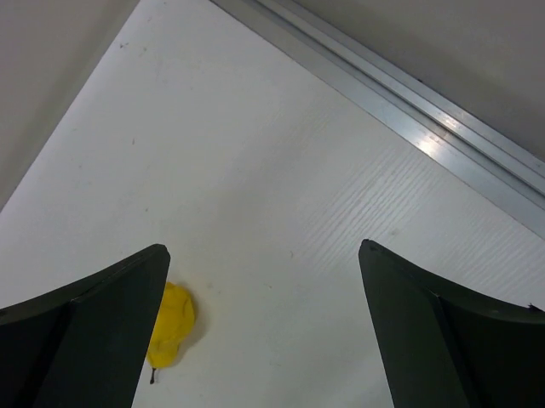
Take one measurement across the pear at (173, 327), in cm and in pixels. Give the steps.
Real size ~ 7.9 cm
Opposite edges: (162, 367), (184, 288)
Apparent size = sqrt((184 - 162)**2 + (367 - 288)**2) = 82 px
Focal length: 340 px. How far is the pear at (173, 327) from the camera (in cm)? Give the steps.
Depth = focal length * real size / apparent size = 340 * 7.9 / 82 = 32.8 cm
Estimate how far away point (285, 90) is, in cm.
34.1
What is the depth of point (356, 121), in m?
0.307
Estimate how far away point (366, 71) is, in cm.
31.5
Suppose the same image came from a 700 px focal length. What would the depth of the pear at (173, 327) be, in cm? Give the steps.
Depth = focal length * real size / apparent size = 700 * 7.9 / 82 = 67.4 cm
